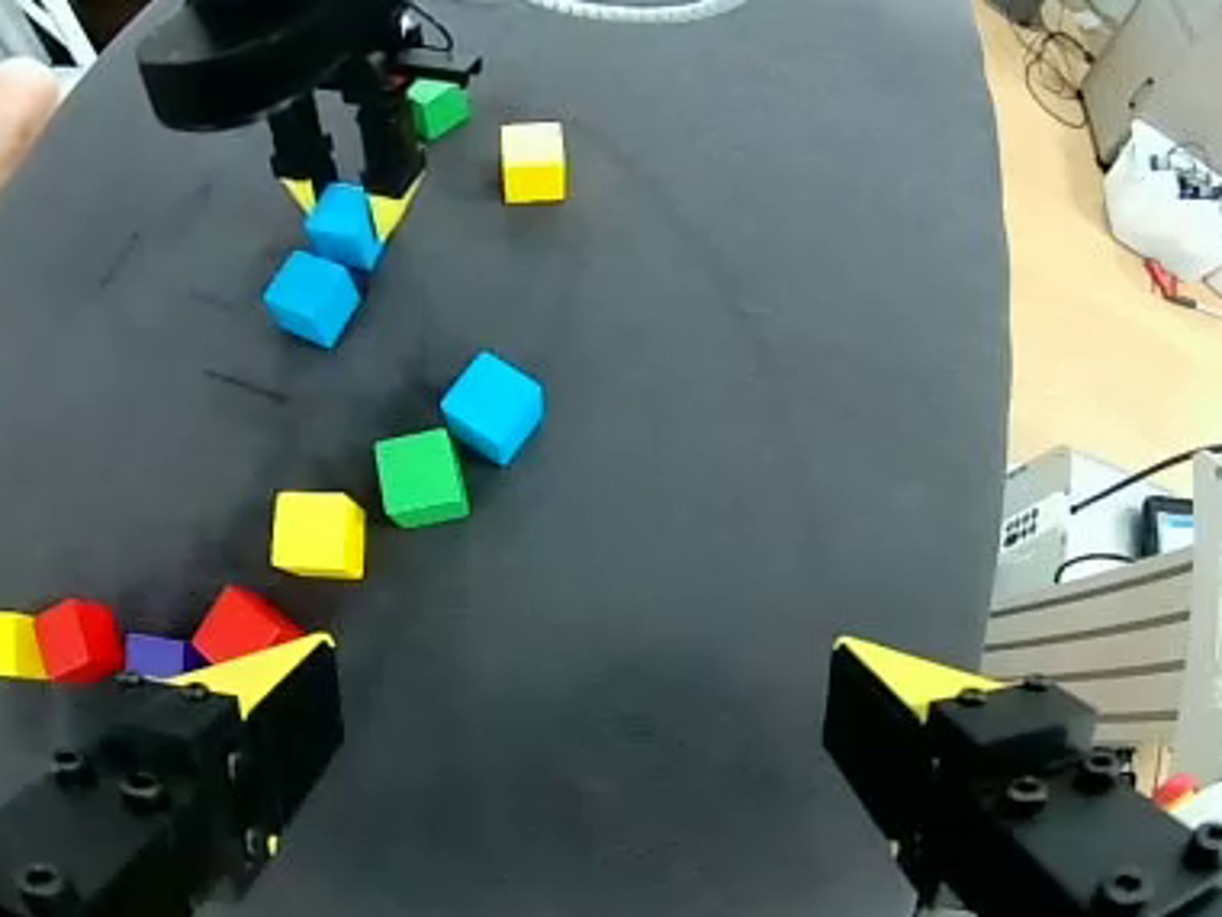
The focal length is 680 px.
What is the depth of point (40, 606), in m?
0.248
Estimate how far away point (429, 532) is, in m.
0.276
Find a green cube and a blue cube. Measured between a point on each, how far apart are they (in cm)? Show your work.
Green cube: at (416, 464), depth ≈ 25.7 cm
Blue cube: at (496, 403), depth ≈ 26.7 cm
Gap across the image ≈ 3.9 cm
Depth gap = 26.7 − 25.7 = 1.0 cm
Total distance = √(gap across the image² + depth gap²) = √(3.9² + 1.0²) = 4.0 cm
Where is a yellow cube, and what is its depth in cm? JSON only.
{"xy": [316, 529], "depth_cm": 24.5}
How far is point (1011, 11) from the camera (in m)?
1.629
